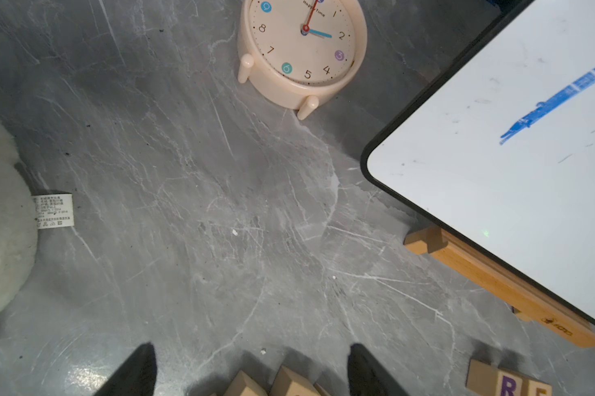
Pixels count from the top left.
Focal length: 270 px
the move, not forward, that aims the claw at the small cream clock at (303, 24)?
Right: 4.4 cm, up: 11.3 cm

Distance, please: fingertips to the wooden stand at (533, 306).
29.6 cm

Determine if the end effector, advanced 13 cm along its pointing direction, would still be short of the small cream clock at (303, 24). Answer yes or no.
Yes

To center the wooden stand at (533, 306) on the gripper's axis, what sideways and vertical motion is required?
Right: 25.2 cm, down: 10.1 cm

